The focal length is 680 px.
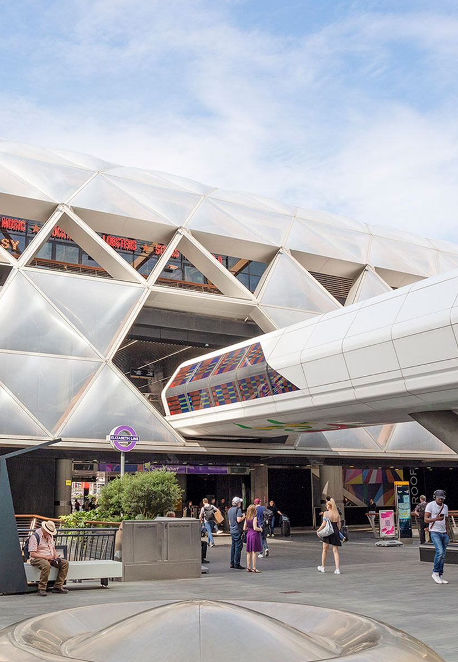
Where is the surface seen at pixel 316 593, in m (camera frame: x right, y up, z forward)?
(1.54, -4.62, 11.93)

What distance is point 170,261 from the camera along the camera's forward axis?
33.7 m

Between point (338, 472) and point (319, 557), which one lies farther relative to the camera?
point (338, 472)

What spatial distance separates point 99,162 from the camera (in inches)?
1173

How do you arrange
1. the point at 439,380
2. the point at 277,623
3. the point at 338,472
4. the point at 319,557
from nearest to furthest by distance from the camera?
the point at 277,623, the point at 439,380, the point at 319,557, the point at 338,472

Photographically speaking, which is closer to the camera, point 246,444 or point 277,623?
point 277,623

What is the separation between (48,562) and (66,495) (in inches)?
578

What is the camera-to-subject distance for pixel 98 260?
28.1 metres

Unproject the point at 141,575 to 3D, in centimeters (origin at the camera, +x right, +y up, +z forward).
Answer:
(-188, -524, 1436)

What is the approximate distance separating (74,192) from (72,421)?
9347 millimetres

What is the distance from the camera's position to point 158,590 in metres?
12.6

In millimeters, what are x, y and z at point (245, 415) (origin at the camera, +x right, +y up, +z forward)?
(555, -2961, 23589)

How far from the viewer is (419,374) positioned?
16537 millimetres

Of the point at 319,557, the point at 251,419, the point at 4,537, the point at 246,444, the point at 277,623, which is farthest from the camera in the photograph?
the point at 246,444

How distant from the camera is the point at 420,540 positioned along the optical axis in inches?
955

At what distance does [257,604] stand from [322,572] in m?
9.71

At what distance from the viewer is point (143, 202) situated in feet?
92.3

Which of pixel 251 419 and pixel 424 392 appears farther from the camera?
pixel 251 419

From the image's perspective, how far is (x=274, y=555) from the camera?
65.8 ft

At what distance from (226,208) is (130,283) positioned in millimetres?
6458

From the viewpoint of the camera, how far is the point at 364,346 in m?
17.6

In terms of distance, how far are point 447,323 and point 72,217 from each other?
1605 centimetres

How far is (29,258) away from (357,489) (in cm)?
2119
